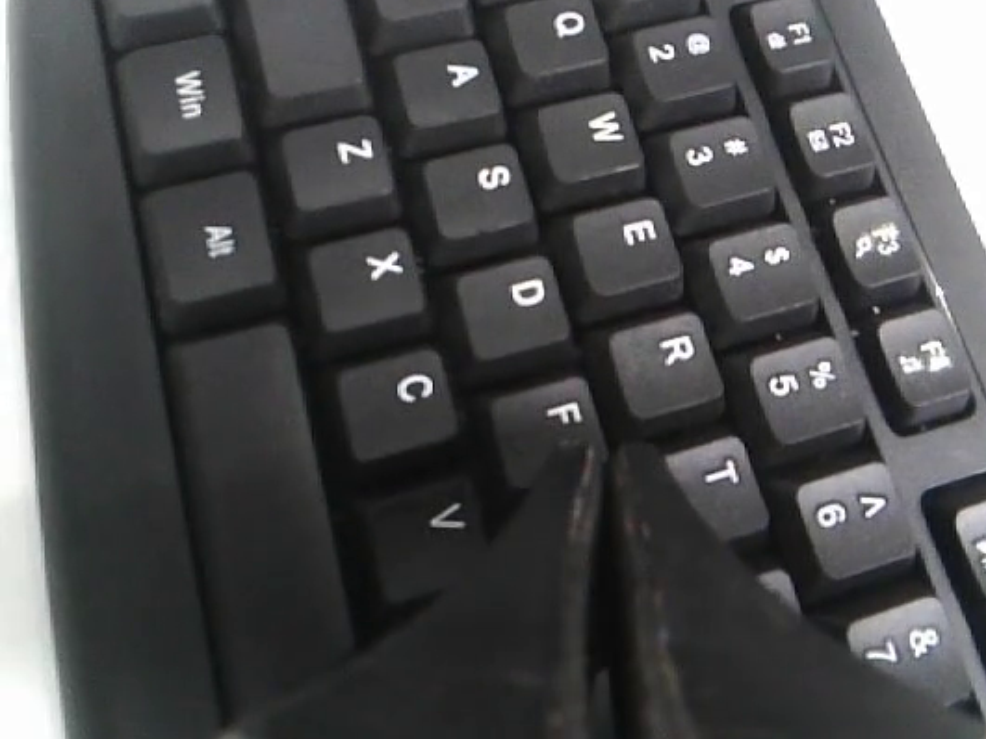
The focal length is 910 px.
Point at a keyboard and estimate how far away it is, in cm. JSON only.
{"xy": [418, 192], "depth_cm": 13.6}
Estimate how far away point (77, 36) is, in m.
0.142
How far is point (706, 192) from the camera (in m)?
0.140
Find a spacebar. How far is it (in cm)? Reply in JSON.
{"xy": [273, 598], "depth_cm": 11.8}
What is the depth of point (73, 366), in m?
0.128
